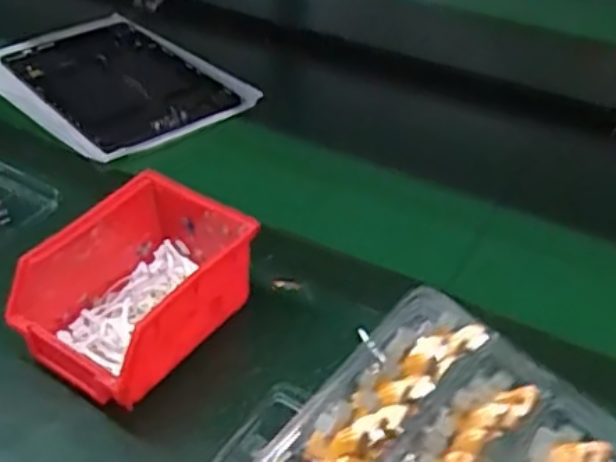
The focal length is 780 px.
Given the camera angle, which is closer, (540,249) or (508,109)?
(540,249)

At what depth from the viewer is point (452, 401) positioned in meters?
0.381

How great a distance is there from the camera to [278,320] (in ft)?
1.855

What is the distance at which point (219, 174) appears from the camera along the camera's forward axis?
68.1 centimetres

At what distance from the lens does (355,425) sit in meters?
0.370

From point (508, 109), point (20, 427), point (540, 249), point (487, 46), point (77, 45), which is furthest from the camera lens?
point (487, 46)

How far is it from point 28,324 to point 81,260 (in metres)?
0.053

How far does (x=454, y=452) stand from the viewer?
0.363 metres

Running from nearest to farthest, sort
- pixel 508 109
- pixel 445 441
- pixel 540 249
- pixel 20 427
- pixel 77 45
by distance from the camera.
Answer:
pixel 445 441 → pixel 20 427 → pixel 540 249 → pixel 508 109 → pixel 77 45

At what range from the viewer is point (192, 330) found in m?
0.523

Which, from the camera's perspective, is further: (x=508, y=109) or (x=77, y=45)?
(x=77, y=45)

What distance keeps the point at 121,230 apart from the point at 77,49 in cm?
46.1

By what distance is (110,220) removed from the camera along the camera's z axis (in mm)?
546

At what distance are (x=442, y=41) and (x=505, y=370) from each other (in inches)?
38.11

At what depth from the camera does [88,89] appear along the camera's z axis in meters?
0.832

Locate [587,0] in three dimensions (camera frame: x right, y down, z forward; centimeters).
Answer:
(42.9, -35.3, 119.4)

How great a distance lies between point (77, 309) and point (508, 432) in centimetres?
31.6

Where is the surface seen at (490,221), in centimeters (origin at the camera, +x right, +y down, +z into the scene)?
(15.7, -0.8, 66.9)

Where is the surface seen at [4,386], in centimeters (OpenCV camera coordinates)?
(-19.9, 10.2, 51.2)

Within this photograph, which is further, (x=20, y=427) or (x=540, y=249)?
(x=540, y=249)

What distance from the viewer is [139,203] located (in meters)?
0.557

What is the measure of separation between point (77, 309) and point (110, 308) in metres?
0.023

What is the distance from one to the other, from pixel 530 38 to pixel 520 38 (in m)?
0.015
